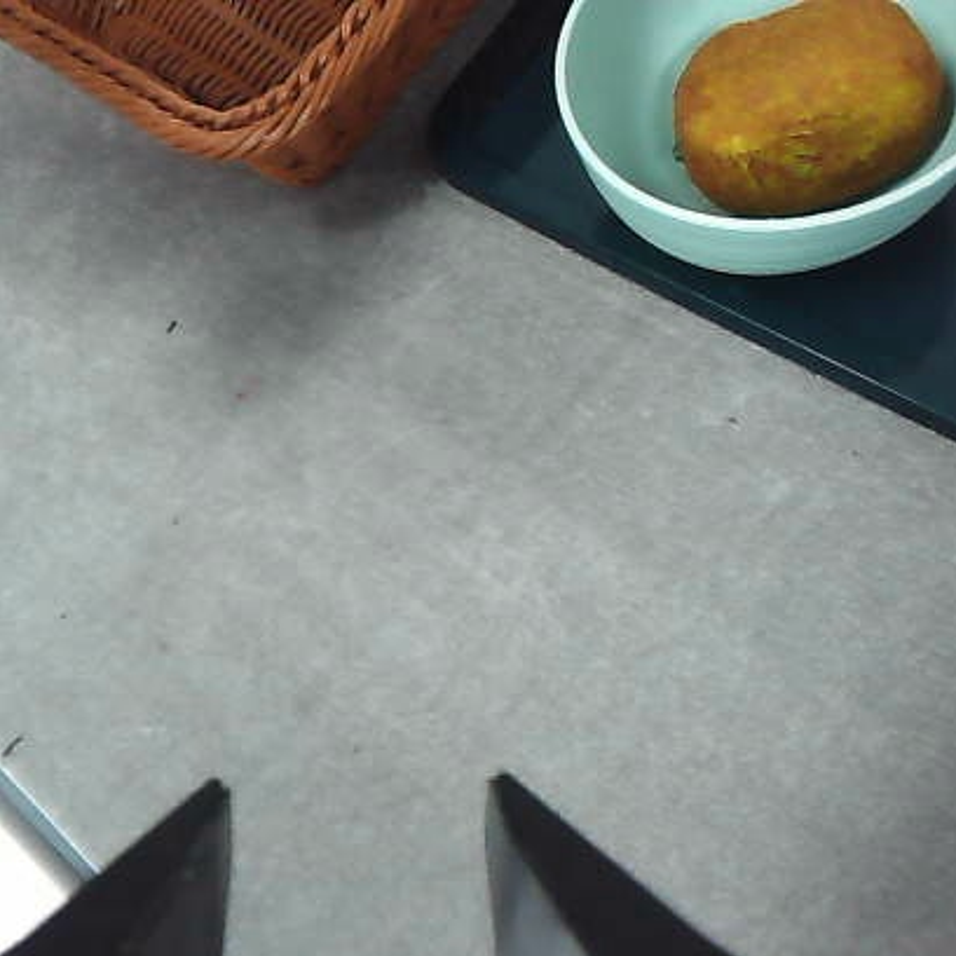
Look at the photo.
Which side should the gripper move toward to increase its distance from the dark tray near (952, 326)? left
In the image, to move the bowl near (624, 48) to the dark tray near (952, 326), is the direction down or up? down
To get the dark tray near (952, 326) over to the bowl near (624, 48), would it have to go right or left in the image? left
